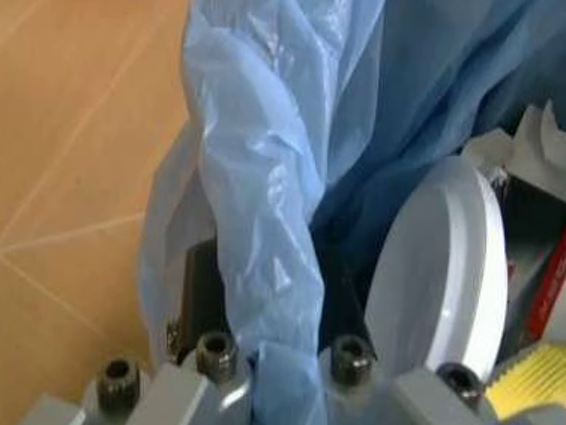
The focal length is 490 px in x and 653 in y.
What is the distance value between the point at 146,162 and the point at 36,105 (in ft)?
0.456

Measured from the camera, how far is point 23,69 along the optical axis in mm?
543

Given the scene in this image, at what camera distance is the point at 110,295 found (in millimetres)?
452

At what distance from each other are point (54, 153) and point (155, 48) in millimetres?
175

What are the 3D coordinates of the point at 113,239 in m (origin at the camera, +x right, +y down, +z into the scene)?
(-0.174, 0.020, 0.478)

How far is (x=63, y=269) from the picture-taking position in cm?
45.0

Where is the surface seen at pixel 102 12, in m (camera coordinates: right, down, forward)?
(-0.237, -0.197, 0.614)

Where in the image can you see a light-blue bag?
[263,168]

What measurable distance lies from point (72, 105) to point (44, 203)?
0.350 feet

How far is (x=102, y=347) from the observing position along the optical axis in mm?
429

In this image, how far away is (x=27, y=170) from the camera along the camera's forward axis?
48.7 centimetres

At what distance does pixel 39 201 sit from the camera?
0.475m

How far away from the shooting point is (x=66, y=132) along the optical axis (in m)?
0.519

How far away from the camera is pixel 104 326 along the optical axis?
1.436ft

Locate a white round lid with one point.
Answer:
(437, 275)
